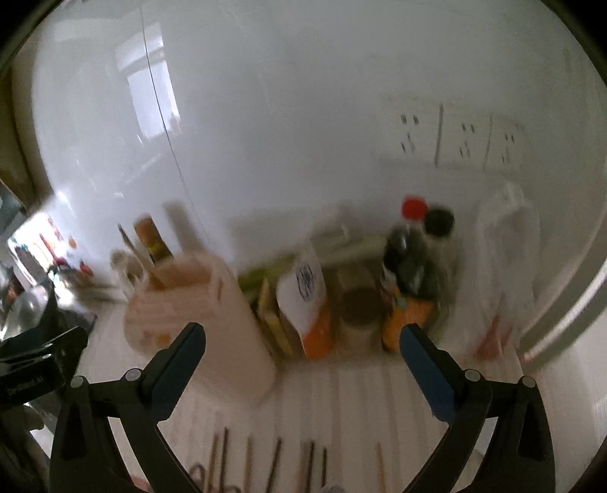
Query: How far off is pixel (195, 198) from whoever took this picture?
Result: 316 millimeters.
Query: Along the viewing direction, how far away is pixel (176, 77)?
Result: 196 millimeters.
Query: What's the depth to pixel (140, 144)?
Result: 253 millimeters.
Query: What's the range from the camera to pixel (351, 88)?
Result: 214 millimeters.
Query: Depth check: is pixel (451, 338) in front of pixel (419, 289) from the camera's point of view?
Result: No.
